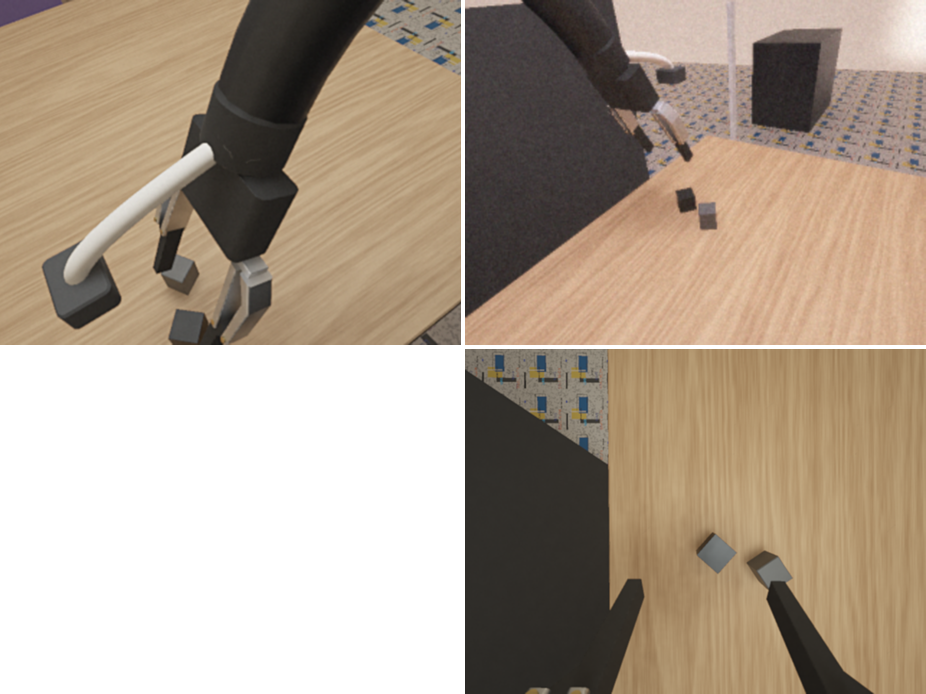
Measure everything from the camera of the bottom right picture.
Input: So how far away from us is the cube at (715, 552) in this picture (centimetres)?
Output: 20.2
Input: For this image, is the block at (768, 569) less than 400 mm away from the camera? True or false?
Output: true
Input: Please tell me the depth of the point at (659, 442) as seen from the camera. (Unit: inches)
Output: 9.2
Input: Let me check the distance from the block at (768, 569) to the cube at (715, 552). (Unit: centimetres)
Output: 6.4
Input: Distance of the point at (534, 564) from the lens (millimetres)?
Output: 449
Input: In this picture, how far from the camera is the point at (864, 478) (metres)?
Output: 0.239
